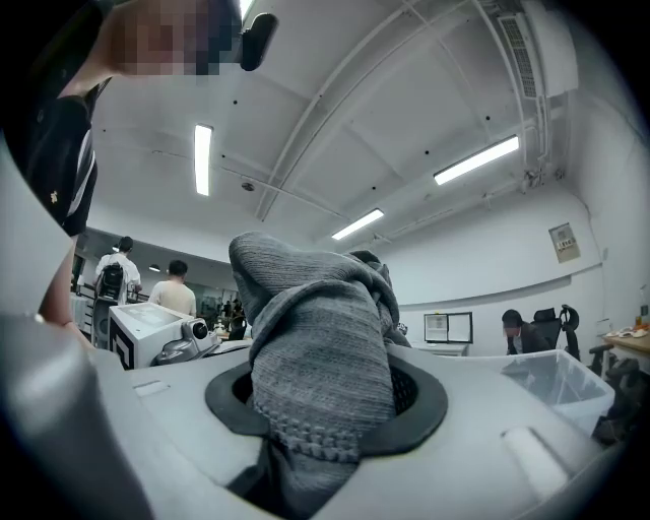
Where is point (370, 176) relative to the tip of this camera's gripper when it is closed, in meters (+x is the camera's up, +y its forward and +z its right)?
(1.581, 2.255, 0.776)

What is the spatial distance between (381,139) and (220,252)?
3535 mm

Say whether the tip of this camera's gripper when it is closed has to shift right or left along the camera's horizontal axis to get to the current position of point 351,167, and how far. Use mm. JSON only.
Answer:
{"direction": "right", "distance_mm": 439}

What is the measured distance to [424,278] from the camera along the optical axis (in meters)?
2.877

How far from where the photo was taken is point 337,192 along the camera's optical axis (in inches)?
109.61

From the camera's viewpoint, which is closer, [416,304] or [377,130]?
[377,130]

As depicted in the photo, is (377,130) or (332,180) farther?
(332,180)

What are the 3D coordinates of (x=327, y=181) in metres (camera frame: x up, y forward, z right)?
(1.508, 2.552, 0.040)

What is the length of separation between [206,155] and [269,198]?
172.3cm

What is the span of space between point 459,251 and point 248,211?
15.225ft

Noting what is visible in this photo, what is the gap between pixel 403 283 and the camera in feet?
10.701

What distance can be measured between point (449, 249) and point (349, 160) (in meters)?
2.463

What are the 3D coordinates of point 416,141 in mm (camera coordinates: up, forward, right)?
(1724, 1607, 1276)

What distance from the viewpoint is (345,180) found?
2.496 metres

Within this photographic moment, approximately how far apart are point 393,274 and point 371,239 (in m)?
1.047

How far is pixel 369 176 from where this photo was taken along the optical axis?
7.753 feet

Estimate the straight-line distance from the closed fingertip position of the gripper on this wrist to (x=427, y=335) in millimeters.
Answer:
2982

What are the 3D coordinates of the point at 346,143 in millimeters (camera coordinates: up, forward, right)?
(1745, 1855, 309)

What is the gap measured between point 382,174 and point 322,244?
262.6 cm

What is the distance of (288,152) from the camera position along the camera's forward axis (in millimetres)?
2054

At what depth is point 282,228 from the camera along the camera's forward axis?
12.719 ft

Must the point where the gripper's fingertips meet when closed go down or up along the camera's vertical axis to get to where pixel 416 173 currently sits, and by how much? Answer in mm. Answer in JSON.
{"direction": "up", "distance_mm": 1485}

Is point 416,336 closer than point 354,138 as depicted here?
No

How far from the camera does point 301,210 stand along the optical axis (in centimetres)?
334.6

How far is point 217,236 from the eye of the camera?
2904mm

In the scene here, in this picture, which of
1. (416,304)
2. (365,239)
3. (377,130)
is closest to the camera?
(377,130)

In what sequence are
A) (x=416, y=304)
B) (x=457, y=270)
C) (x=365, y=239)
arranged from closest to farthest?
(x=457, y=270)
(x=416, y=304)
(x=365, y=239)
